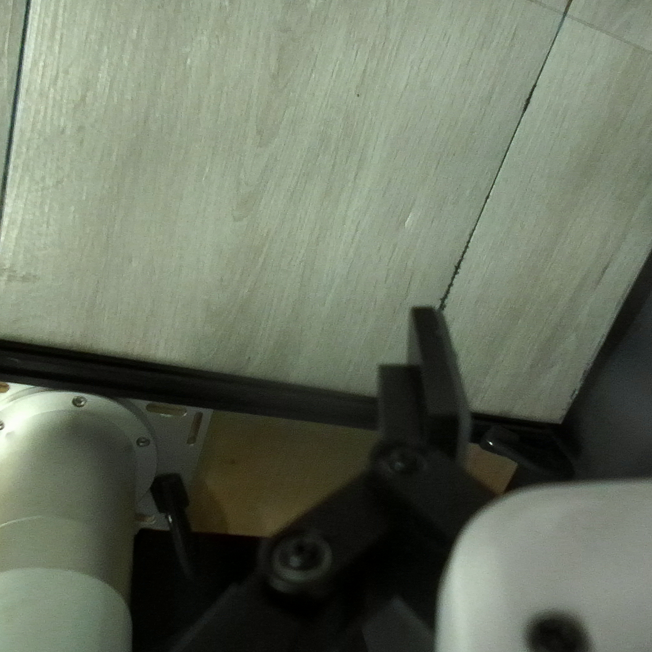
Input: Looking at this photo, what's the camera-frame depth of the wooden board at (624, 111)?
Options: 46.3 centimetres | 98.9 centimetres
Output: 46.3 centimetres
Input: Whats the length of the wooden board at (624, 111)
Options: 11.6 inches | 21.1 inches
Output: 11.6 inches
